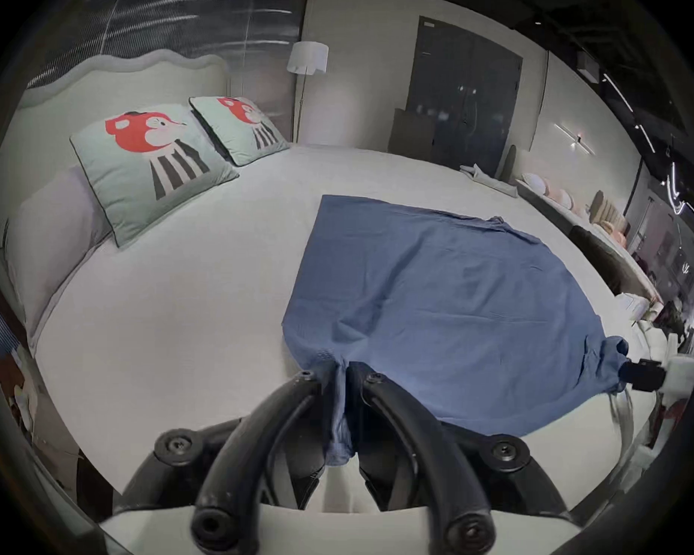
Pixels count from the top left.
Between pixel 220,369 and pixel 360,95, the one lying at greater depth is pixel 360,95.
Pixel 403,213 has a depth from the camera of 445 millimeters.
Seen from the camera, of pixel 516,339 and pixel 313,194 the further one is pixel 313,194.
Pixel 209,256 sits 283 millimeters from the camera.
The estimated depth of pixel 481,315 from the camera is 247 millimeters.
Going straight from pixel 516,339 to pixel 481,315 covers 61 millimeters.
